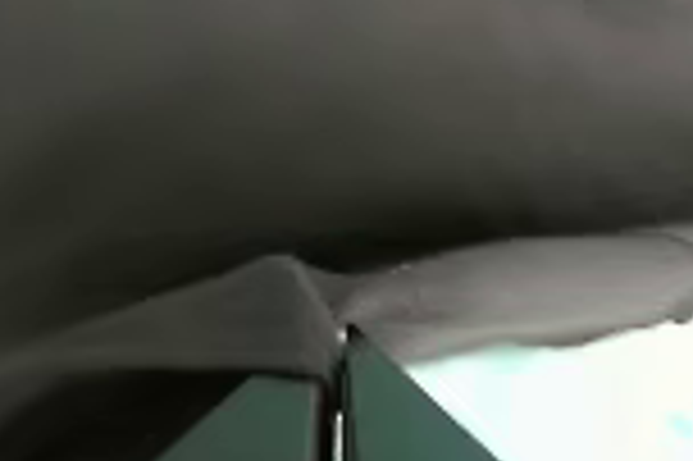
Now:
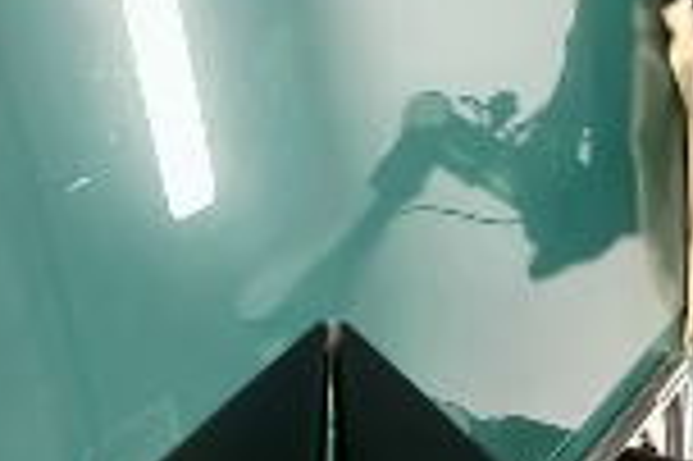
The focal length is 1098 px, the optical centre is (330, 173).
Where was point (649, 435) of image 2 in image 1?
out of view
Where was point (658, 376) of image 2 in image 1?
out of view
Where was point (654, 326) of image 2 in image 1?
out of view
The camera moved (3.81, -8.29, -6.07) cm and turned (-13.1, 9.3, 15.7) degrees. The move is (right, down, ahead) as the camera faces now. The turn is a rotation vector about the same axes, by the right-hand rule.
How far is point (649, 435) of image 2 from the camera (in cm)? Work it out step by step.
In image 1: out of view, so can't triangulate
Depth ≈ 87.8 cm
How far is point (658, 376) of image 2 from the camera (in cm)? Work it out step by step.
In image 1: out of view, so can't triangulate
Depth ≈ 88.4 cm
